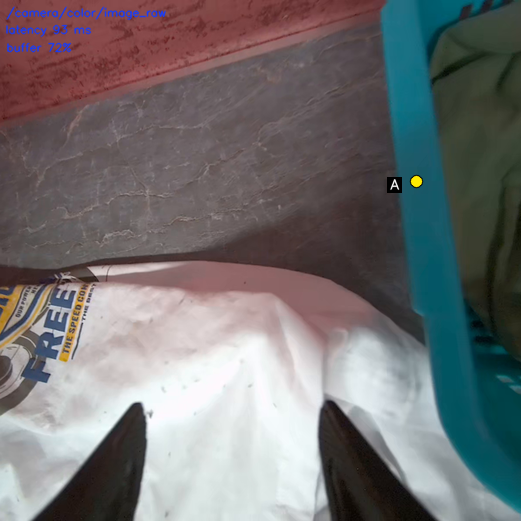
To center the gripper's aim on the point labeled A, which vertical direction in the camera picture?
up
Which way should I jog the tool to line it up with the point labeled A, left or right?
right
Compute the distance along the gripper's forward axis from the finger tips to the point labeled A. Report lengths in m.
~0.060 metres
